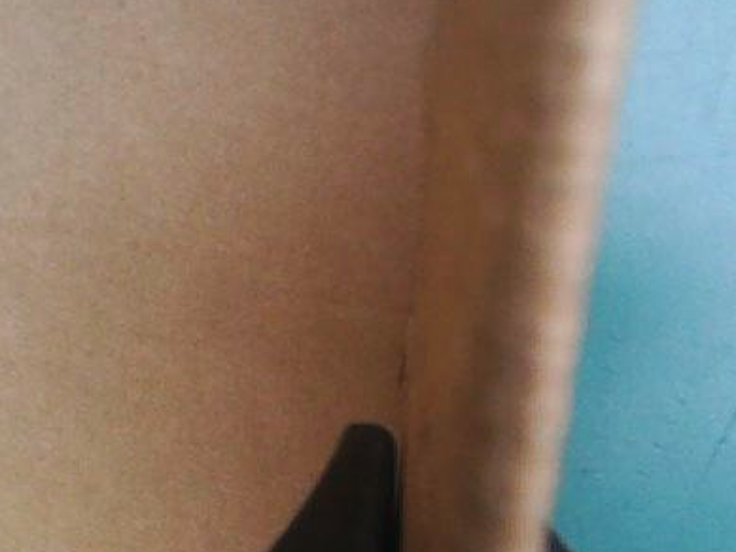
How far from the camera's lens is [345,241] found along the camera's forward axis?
6.39 inches

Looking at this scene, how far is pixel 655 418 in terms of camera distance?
16.6 centimetres

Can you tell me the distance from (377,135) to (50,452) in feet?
0.27

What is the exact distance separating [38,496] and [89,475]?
0.035 feet

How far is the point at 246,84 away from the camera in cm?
15.8

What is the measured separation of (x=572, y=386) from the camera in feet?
0.54

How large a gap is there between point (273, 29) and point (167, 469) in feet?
0.27

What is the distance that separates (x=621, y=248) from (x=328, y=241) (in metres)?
0.05

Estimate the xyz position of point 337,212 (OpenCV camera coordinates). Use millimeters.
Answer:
(-5, -11, 161)

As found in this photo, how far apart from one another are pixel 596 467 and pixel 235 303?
2.80 inches

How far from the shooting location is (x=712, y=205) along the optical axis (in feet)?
0.52

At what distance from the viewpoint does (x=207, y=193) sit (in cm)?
16.2

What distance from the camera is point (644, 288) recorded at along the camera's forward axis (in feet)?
0.53

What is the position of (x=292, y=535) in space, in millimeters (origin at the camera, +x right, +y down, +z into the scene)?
(-7, 25, 92)

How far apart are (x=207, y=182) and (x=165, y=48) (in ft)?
0.08

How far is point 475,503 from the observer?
9.7 cm

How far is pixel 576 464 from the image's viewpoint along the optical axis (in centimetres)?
16.8

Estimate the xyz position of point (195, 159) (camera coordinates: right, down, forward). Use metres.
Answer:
(-0.029, -0.020, 0.161)
